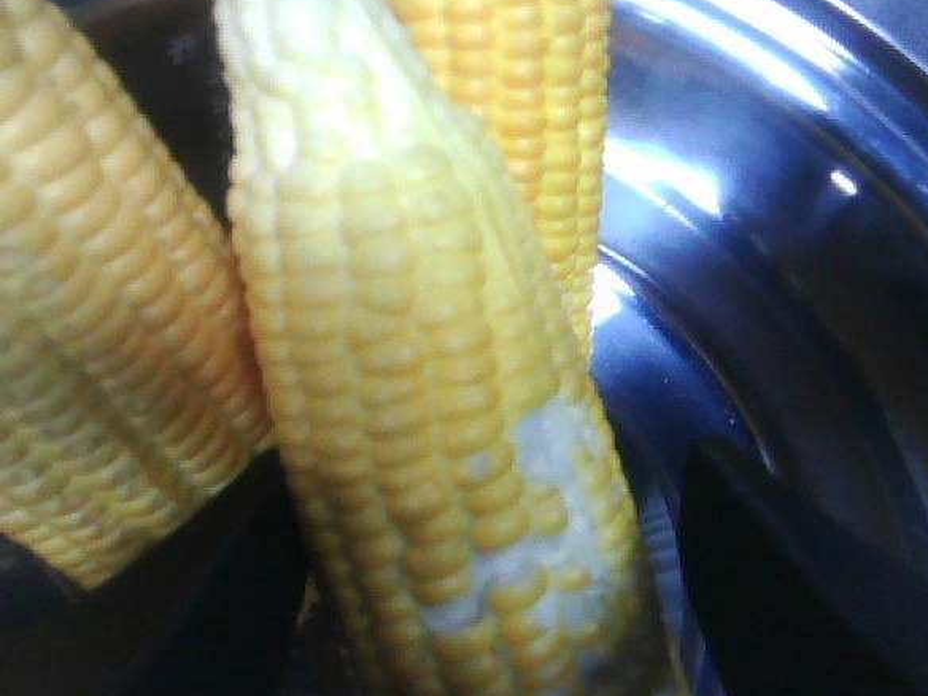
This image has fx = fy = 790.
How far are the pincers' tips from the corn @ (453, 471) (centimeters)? 3.1
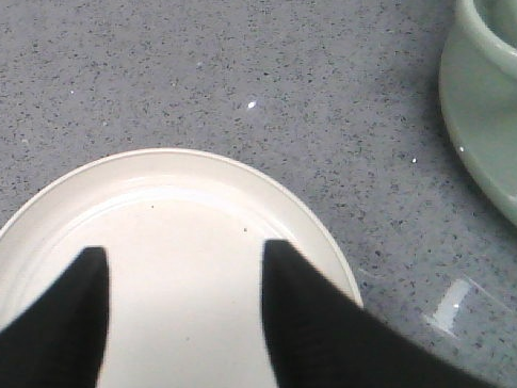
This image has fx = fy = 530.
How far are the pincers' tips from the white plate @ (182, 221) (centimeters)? 18.6
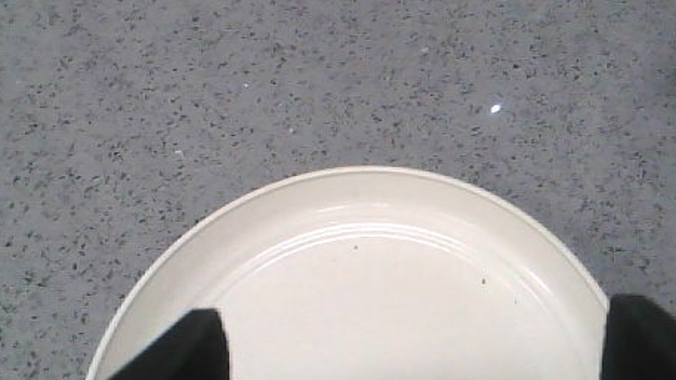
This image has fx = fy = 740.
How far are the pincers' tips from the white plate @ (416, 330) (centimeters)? 17.7
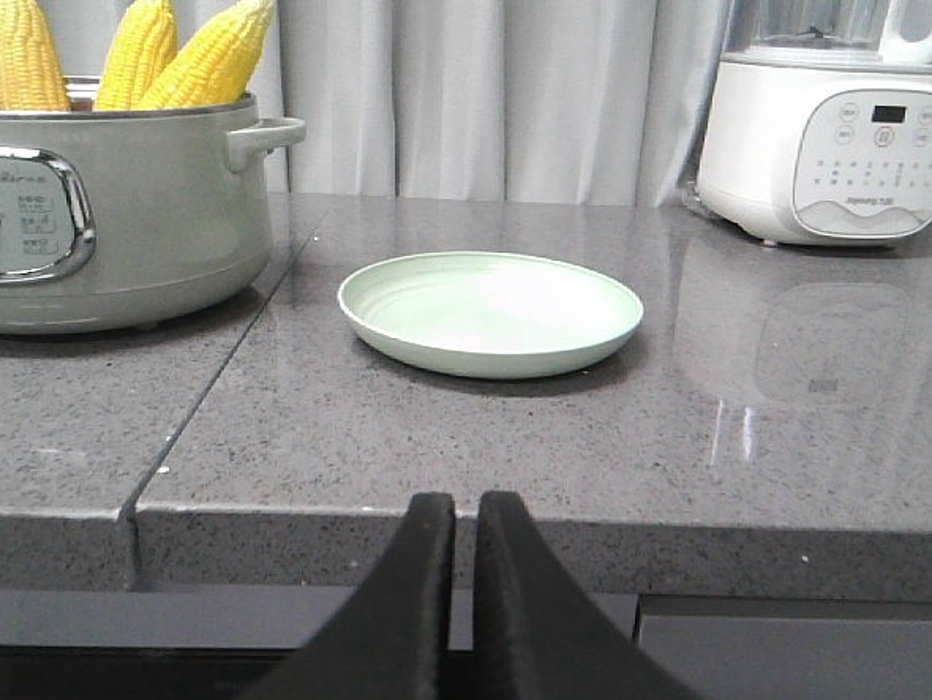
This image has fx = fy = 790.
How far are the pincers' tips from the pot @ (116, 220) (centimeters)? 38.9
